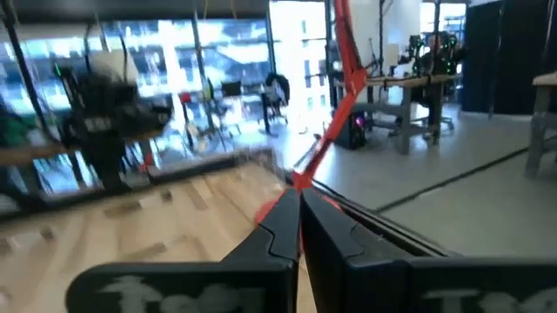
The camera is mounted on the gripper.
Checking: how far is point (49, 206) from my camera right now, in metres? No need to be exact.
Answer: The range from the camera to point (49, 206) is 0.62 m.
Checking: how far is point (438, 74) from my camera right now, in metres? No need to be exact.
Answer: The range from the camera to point (438, 74) is 3.21 m.
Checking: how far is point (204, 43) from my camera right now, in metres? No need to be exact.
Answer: The range from the camera to point (204, 43) is 4.55 m.
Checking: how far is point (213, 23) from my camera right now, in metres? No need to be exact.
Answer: The range from the camera to point (213, 23) is 4.60 m.
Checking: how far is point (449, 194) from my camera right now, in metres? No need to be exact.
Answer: The range from the camera to point (449, 194) is 2.20 m.
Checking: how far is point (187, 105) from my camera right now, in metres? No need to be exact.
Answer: The range from the camera to point (187, 105) is 4.08 m.
